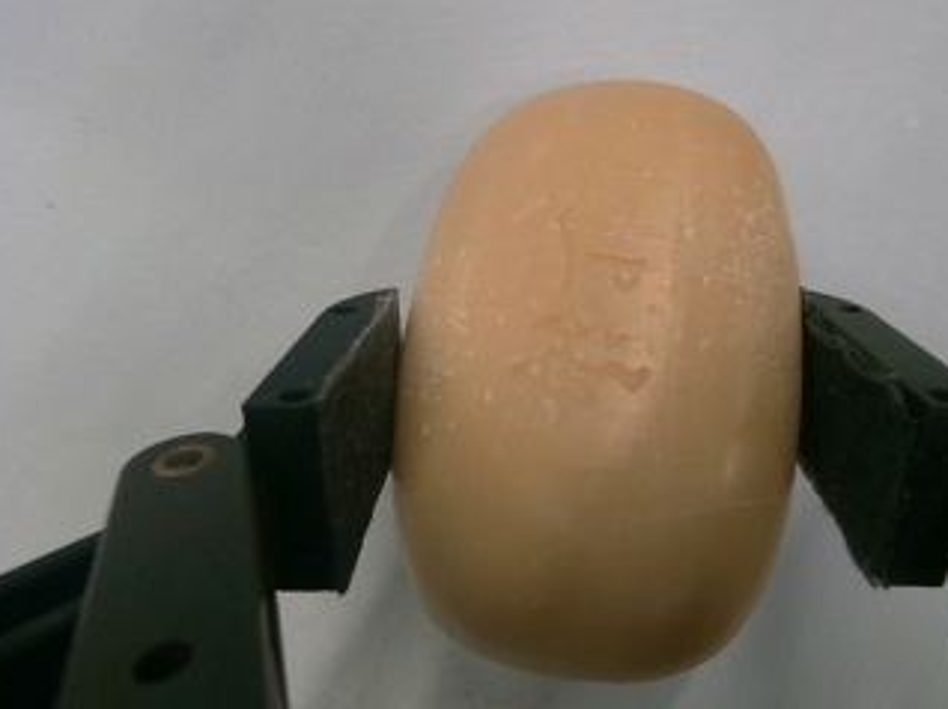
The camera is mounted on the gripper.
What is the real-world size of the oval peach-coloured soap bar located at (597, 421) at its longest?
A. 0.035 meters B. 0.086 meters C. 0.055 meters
B
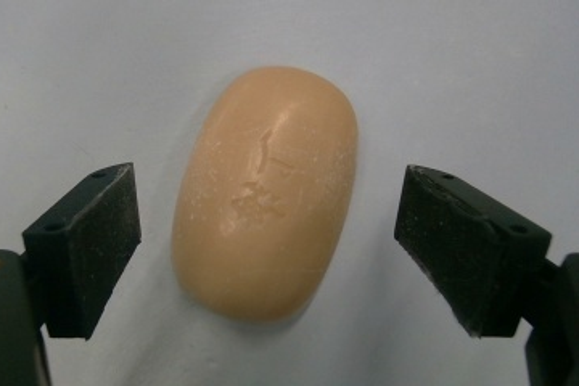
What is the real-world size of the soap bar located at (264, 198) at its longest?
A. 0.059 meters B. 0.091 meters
B
